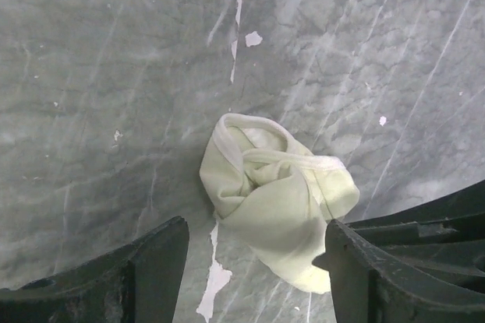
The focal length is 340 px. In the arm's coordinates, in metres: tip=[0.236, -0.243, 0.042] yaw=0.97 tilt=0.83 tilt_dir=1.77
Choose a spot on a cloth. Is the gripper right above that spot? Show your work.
Cloth: at (280, 189)
Going straight down, the gripper lands at: (247, 218)
Gap right in the picture ≈ 0.015 m
Gap up in the picture ≈ 0.012 m
Picture right, in the arm's axes = (cos(yaw), sin(yaw)) = (cos(0.97), sin(0.97)) = (0.565, 0.825)
Picture up, in the arm's axes = (-sin(yaw), cos(yaw)) = (-0.825, 0.565)
Move = gap right * picture right + gap up * picture up = 0.015 * (0.565, 0.825) + 0.012 * (-0.825, 0.565) = (-0.001, 0.019) m
New position = tip + move = (0.236, -0.243) + (-0.001, 0.019) = (0.235, -0.224) m
Distance to move = sqrt((-0.001)^2 + 0.019^2) = 0.019 m
Lined up (within 0.02 m)? 0.019 < 0.02, so yes
